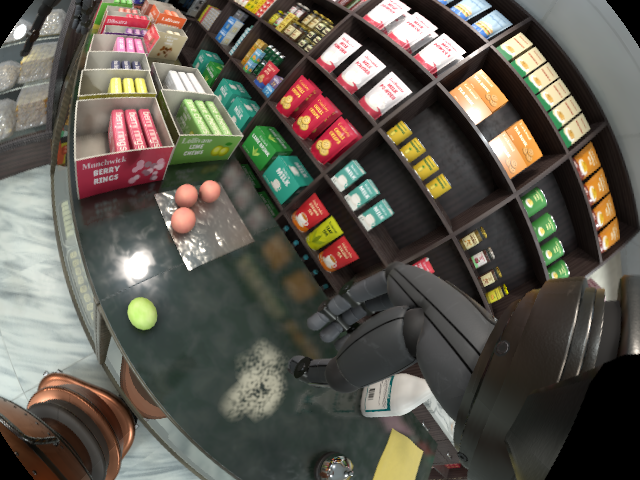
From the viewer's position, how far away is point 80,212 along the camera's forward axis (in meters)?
0.220

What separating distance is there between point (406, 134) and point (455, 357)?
1.154 m

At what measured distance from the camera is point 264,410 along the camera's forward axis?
0.297 metres

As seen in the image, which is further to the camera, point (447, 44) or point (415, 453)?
point (447, 44)

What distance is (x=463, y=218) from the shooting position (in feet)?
3.449

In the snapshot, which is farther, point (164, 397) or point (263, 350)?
point (263, 350)

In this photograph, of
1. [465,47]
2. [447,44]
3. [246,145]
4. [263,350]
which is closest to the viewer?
[263,350]

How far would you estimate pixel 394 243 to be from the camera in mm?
1442

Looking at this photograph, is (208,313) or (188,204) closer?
(208,313)

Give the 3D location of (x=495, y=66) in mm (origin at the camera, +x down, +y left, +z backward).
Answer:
(-915, -926, -667)

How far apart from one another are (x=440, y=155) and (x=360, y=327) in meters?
1.382

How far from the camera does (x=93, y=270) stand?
0.213 m

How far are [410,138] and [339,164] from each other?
0.484 metres

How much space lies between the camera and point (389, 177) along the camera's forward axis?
1346 millimetres

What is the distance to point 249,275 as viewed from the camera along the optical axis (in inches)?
16.91

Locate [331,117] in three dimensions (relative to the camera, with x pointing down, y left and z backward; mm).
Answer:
(-749, -70, -1235)

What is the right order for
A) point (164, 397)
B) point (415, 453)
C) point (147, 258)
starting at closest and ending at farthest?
1. point (164, 397)
2. point (147, 258)
3. point (415, 453)

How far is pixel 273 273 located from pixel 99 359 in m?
0.720

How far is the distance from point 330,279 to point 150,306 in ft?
4.097

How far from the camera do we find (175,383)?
0.231 m

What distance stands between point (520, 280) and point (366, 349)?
165.6 cm

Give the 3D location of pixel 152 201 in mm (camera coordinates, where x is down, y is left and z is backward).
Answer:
(-73, 319, -341)

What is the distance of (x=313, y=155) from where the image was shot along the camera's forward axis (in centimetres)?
124.9
